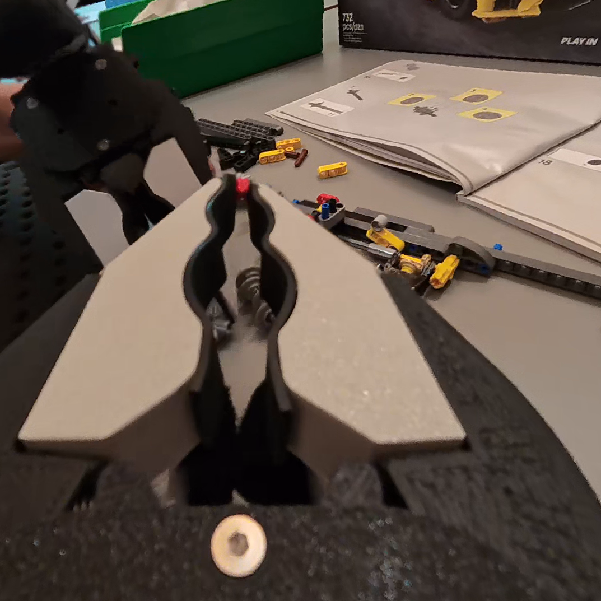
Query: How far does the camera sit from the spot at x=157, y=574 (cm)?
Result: Roughly 5.1 cm.
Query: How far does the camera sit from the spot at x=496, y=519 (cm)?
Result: Roughly 6.3 cm.
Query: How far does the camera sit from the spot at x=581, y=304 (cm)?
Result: Roughly 24.2 cm.
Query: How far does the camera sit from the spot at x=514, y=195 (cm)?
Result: Roughly 30.4 cm.
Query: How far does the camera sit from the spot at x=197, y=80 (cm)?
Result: Roughly 54.5 cm.
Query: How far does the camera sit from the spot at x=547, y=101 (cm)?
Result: Roughly 38.3 cm.
